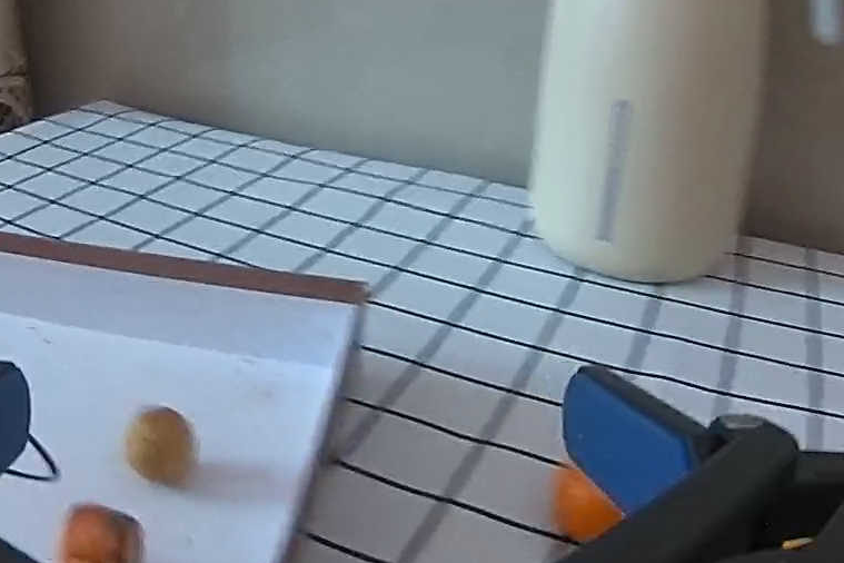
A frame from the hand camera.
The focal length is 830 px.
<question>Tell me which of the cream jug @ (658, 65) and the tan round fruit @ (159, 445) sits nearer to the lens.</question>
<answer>tan round fruit</answer>
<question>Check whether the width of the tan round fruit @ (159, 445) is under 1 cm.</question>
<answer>No</answer>
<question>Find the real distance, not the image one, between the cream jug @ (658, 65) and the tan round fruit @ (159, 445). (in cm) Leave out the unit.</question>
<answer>31.0</answer>
